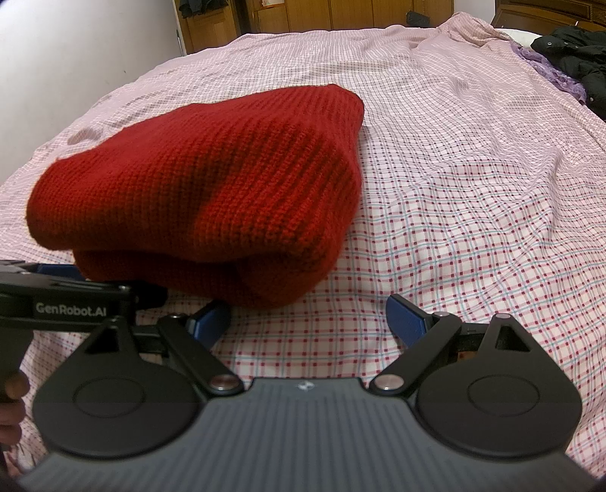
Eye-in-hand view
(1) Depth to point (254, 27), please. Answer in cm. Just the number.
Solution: 244.0
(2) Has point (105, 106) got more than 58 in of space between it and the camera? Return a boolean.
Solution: false
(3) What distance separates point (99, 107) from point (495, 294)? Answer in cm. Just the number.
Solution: 130.1
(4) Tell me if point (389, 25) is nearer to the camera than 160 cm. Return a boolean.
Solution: false
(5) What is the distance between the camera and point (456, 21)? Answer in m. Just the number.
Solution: 0.846
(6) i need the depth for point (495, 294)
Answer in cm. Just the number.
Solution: 12.6
